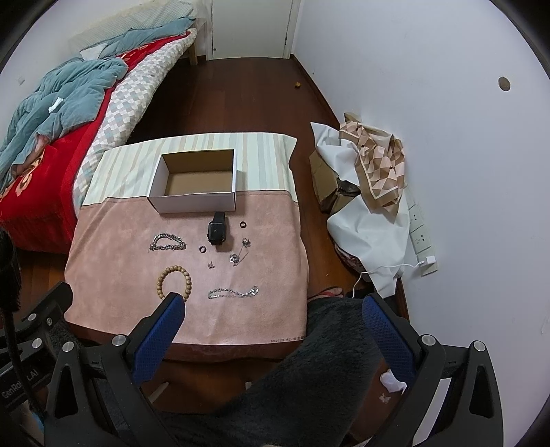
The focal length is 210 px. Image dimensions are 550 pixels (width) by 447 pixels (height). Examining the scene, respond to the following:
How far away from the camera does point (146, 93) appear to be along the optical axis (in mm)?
658

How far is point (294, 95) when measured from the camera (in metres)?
1.439

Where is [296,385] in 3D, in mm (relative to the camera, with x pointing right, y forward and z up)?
(34, 250, -221)

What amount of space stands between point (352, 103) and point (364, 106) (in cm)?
13.4

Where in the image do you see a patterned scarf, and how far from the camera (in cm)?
[375, 172], 76.9 cm

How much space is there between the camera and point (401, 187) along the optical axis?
701 mm

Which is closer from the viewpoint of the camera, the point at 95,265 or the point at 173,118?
the point at 95,265

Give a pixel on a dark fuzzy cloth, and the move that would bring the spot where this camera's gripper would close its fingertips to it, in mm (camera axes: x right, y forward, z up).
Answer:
[327,361], offset (79, 138, -153)

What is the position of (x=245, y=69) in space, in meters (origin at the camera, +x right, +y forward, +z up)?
(-0.268, 1.597, 1.601)

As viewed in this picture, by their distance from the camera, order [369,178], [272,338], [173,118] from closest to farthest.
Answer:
1. [272,338]
2. [369,178]
3. [173,118]

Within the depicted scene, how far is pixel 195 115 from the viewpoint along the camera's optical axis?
122.4cm

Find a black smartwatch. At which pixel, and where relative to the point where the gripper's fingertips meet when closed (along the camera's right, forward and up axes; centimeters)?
(217, 230), offset (-10.4, 24.9, 4.2)

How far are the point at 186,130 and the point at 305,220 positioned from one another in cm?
93.5

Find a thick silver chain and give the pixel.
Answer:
(167,242)

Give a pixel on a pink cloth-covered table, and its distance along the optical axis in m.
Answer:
(113, 248), 0.380 m

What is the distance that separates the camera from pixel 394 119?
0.705 m

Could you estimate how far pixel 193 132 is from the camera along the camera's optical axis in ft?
3.760

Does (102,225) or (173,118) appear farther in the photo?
(173,118)

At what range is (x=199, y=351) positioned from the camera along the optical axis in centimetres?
32.7

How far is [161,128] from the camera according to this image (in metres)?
1.144

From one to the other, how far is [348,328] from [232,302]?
0.210 metres

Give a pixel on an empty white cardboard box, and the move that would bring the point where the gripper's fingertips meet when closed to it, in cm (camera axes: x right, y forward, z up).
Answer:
[194,203], offset (-15.9, 27.4, 9.7)

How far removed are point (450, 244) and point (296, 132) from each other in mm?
1075
